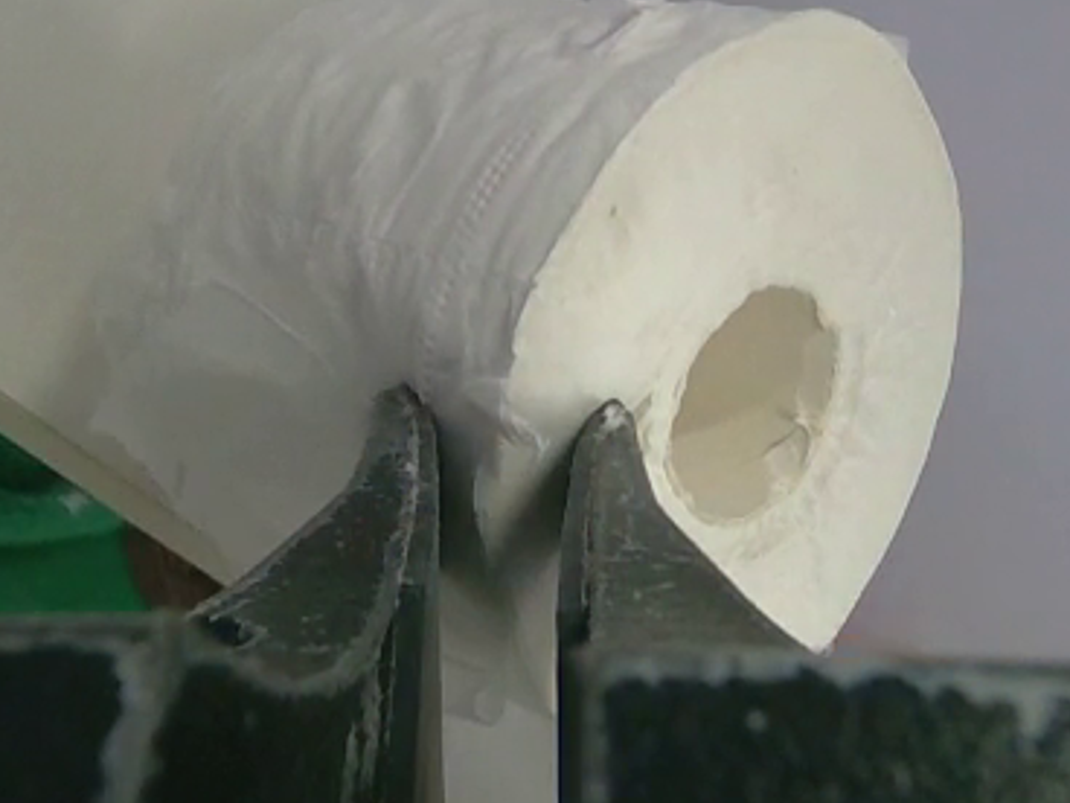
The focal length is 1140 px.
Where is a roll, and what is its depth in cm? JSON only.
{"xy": [533, 205], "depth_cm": 13.4}
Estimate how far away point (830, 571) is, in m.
0.186
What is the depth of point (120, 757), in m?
0.035
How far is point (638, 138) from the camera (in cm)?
13.5
